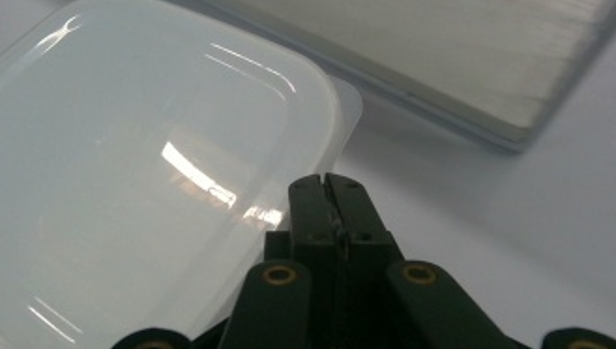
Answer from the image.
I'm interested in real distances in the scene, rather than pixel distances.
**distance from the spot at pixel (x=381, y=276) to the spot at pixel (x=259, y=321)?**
about 2.7 cm

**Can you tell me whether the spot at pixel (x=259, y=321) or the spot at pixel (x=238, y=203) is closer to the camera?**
the spot at pixel (x=259, y=321)

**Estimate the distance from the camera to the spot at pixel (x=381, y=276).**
about 7.7 cm

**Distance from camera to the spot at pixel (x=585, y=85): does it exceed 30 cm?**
no

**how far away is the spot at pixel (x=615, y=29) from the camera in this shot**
about 19.8 cm

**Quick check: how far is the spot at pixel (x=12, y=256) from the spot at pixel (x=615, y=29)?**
about 29.1 cm

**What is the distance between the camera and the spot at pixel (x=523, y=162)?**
about 17.5 cm

